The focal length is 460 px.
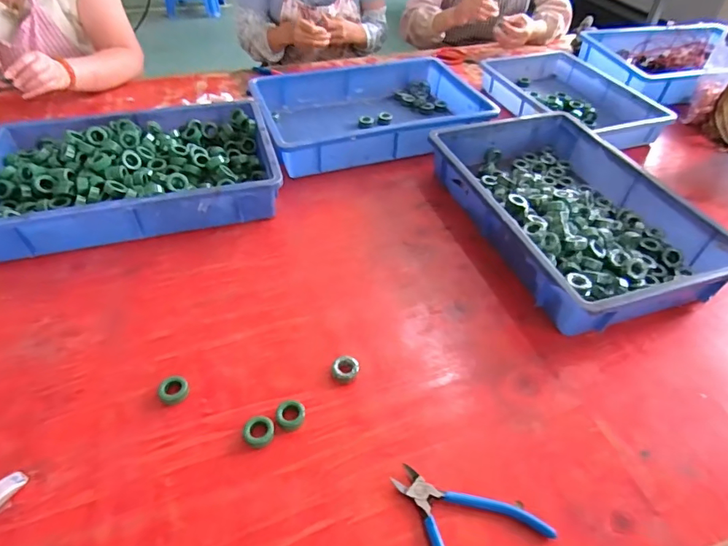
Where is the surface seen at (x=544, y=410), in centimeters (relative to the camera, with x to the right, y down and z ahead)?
(20.7, 15.7, 52.3)

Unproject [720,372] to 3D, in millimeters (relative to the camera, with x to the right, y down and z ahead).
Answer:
(440, 123, 563)

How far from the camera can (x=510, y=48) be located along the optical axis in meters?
1.235

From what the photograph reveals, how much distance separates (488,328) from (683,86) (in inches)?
33.63

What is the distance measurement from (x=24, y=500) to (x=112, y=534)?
0.327 feet

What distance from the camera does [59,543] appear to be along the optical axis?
0.407 meters

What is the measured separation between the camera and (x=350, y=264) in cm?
66.5

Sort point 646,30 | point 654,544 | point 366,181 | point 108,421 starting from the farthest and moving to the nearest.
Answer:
point 646,30
point 366,181
point 108,421
point 654,544

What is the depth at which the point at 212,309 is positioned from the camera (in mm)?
606

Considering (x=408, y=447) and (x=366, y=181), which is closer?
(x=408, y=447)

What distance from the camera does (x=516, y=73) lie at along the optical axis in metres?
1.153

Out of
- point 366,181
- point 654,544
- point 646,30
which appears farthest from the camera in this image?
point 646,30

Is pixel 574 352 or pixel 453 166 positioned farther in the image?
pixel 453 166

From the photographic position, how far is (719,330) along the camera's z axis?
609 millimetres

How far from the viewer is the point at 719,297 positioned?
65.2 cm

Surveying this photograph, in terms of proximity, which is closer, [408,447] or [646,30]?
[408,447]

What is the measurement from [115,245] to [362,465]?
49.6cm

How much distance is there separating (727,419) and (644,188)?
14.58 inches

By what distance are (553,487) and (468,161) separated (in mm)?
573

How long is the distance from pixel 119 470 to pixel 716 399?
2.165 feet

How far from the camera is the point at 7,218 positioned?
61.0cm

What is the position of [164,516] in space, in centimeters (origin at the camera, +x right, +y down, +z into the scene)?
(-18.5, 22.7, 42.5)

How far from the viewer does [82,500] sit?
43.1 cm
